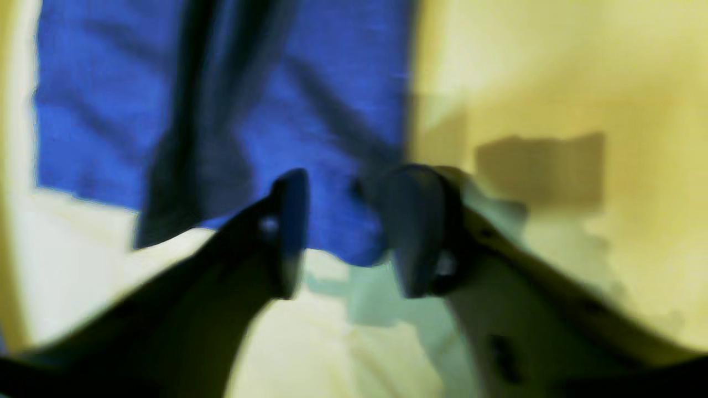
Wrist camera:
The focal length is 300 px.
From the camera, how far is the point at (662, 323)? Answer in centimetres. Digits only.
11.8

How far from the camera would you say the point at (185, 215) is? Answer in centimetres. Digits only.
20.0

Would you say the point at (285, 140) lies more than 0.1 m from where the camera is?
Yes

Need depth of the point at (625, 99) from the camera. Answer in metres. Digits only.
0.104

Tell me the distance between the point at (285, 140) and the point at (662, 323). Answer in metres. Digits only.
0.188

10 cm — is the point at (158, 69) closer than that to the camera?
No

